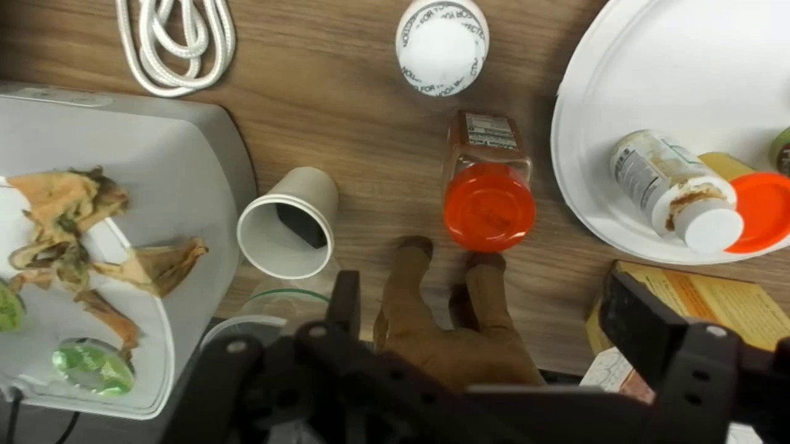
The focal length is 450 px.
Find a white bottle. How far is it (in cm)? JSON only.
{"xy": [679, 192], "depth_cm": 23.5}
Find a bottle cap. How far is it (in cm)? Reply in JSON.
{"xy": [489, 202], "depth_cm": 21.5}
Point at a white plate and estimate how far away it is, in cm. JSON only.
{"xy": [679, 66], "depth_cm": 27.3}
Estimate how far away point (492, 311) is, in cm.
31.6
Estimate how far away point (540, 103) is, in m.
0.29
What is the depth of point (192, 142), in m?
0.27
